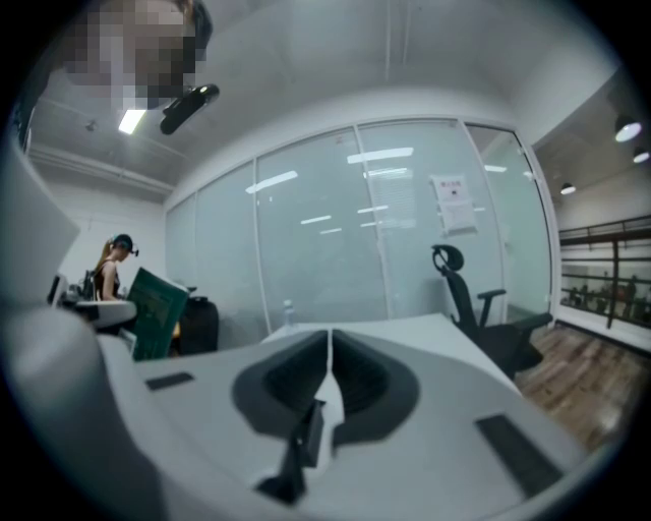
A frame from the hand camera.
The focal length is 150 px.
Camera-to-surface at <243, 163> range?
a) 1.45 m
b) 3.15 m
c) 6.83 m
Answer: a
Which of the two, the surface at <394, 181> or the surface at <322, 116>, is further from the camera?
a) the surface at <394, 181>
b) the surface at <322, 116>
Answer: b
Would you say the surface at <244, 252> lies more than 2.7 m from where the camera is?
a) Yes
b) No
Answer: b
